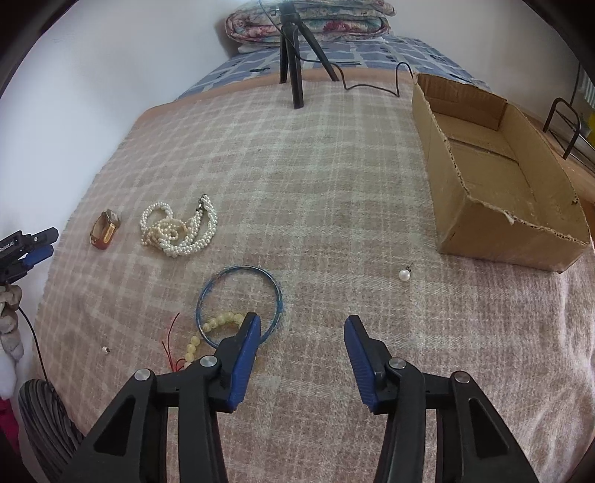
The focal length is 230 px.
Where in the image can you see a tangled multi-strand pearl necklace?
(179, 230)

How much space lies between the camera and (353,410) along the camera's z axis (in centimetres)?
12.3

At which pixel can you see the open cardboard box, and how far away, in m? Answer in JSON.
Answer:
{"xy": [443, 175], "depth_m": 0.142}

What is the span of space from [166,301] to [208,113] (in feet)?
1.20

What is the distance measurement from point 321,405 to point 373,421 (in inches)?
1.46

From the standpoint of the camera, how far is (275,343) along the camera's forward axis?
0.15 meters

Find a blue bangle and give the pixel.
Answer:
(240, 305)

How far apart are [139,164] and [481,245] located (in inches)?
19.45

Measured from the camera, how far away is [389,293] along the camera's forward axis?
6.05 inches

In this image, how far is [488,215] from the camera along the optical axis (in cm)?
10.2

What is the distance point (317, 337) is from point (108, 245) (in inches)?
11.75

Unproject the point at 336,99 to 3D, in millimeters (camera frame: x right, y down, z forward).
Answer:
(59, -252, 296)

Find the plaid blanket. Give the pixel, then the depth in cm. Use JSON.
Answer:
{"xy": [316, 167], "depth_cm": 22.3}

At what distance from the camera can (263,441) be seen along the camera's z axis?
0.12 m

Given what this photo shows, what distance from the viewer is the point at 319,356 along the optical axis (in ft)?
0.47

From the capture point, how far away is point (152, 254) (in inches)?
8.30

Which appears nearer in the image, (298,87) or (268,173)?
(268,173)

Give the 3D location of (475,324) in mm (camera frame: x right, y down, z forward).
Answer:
(131, 50, 129)

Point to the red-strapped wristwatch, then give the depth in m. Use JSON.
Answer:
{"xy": [105, 230], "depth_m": 0.231}

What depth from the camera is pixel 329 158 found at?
226 mm

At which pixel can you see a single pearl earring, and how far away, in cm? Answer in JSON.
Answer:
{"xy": [404, 275], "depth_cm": 15.4}

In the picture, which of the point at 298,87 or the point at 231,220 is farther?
the point at 298,87

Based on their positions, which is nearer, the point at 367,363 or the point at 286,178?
the point at 367,363
